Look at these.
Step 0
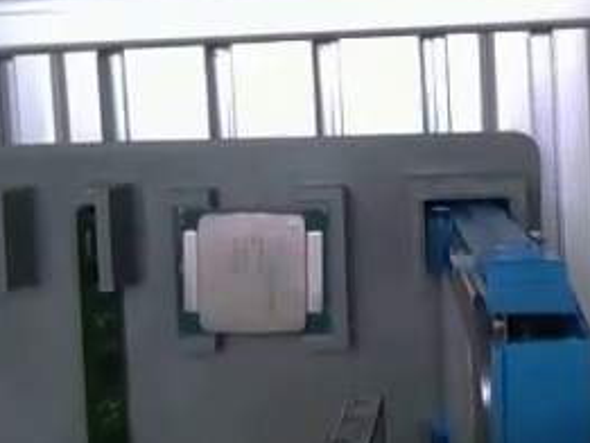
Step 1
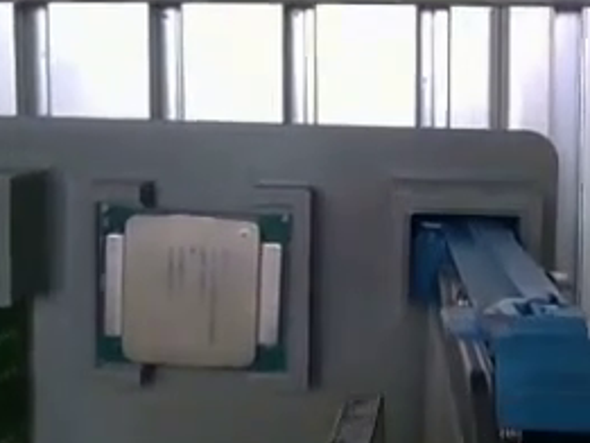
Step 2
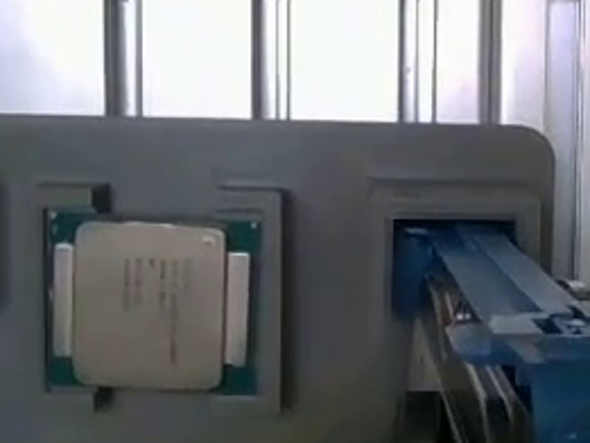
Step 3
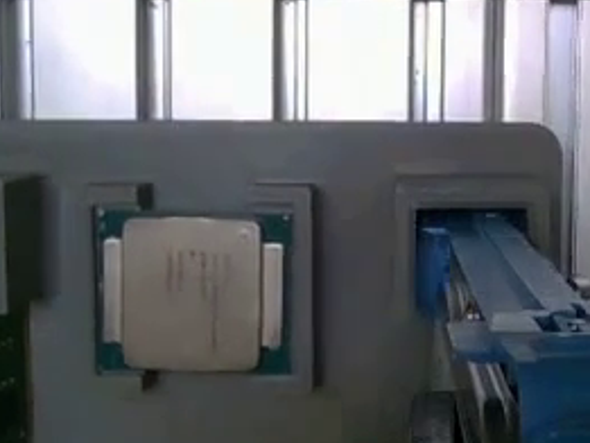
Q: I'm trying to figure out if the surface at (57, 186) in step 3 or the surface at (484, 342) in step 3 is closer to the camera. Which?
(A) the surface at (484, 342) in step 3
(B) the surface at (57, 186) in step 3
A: (A) the surface at (484, 342) in step 3
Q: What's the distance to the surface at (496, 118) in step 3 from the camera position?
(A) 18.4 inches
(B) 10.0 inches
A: (B) 10.0 inches
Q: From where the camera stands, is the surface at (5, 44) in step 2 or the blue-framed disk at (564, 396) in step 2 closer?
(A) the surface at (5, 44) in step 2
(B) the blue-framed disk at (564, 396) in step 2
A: (B) the blue-framed disk at (564, 396) in step 2
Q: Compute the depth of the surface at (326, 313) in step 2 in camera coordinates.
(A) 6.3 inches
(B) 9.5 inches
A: (B) 9.5 inches
